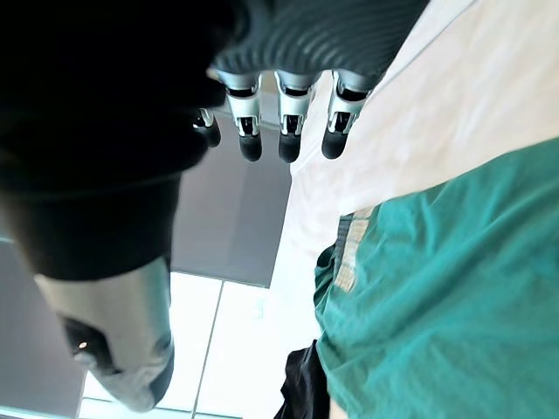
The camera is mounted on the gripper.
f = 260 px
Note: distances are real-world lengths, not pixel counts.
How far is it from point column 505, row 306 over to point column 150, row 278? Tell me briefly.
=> Just about 9.4 in.
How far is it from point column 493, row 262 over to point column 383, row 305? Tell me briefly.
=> Just about 4.8 in.
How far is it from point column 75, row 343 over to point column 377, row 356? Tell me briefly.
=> Just about 12.3 in.
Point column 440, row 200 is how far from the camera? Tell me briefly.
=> About 10.4 in from the camera.
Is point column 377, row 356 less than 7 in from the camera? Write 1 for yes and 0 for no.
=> 0
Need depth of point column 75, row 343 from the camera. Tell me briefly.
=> About 2.6 in from the camera.
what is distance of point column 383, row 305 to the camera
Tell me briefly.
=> That's 11.6 in.
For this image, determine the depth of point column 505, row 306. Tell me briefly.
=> Point column 505, row 306 sits about 7.4 in away.
